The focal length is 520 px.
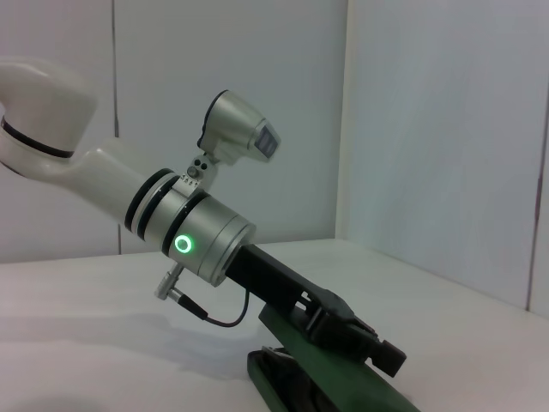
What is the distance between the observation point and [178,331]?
52.5 centimetres

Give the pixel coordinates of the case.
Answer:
[321,387]

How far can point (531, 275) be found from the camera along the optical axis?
605mm

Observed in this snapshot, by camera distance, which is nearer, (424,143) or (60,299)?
(60,299)

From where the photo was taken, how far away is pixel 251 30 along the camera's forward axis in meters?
0.795

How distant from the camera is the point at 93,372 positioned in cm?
43.9

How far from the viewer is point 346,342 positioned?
37.9 cm

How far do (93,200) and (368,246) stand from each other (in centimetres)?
58.3

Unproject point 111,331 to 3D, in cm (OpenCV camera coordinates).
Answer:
(-16.7, 12.3, 51.8)

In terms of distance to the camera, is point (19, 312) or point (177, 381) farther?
point (19, 312)

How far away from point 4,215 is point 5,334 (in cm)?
25.8

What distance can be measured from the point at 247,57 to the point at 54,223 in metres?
0.375

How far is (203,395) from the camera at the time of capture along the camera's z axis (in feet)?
1.355

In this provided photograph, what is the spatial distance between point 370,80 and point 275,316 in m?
0.528

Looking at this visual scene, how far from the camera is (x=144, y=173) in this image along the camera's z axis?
39.0cm

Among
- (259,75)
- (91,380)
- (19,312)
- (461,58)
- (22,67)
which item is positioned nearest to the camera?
(22,67)

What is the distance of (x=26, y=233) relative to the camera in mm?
723

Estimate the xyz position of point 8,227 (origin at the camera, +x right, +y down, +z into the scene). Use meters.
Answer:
(-0.369, 0.026, 0.712)
